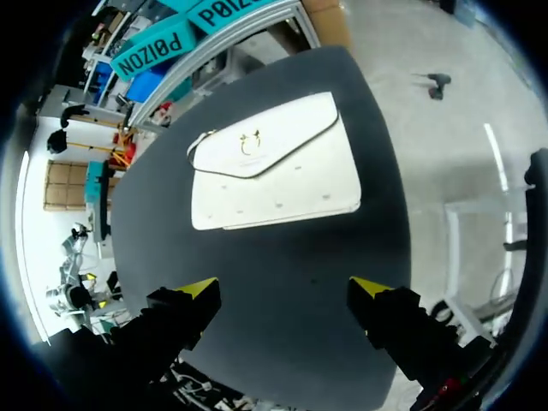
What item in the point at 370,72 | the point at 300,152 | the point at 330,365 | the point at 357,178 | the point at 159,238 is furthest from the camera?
the point at 370,72

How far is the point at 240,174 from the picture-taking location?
184 mm

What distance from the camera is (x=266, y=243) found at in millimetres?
240

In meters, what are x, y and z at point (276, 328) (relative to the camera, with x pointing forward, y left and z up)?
(0.230, 0.010, -0.171)

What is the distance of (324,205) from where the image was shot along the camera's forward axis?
15.2cm

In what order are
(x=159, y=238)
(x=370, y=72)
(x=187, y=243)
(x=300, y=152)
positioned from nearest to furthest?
(x=300, y=152) → (x=187, y=243) → (x=159, y=238) → (x=370, y=72)

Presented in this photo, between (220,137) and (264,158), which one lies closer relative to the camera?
(264,158)

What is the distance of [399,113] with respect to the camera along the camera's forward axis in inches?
29.80

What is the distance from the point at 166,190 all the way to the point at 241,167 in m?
0.28

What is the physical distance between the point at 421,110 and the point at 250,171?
1.12m

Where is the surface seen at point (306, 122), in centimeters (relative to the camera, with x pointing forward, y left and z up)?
(15.9, -2.2, 8.6)

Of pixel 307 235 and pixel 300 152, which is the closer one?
pixel 300 152

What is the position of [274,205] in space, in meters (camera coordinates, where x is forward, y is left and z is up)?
(0.171, 0.009, 0.007)

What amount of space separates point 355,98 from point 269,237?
22.4cm

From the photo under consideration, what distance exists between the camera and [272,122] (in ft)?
0.57

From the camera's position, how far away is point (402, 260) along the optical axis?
0.555 ft

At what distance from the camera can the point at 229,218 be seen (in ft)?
0.62

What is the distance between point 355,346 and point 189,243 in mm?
328

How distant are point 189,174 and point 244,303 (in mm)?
258

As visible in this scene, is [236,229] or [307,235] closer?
[307,235]

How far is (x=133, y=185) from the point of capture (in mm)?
474

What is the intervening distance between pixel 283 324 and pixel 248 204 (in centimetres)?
17.9

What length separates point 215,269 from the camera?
0.918ft
